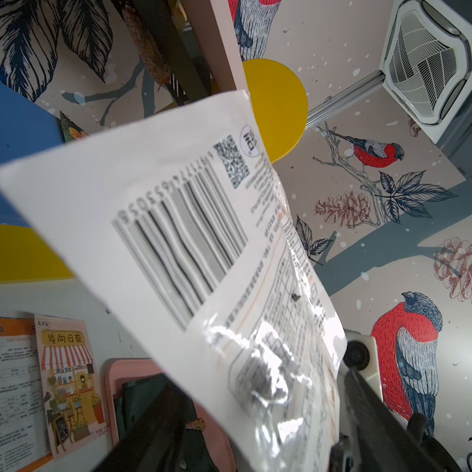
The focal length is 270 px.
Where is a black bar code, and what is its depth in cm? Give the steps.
Location: (180, 230)
Edges: (157, 187), (218, 284)
Size in the image = √((218 − 157)² + (284 − 187)²) = 115 px
Real size ≈ 2.9 cm
Distance = focal length × real size / size in the image = 270 × 2.9 / 115 = 6.8 cm
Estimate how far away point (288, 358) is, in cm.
10.3
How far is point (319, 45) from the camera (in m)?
0.720
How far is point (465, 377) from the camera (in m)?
0.655
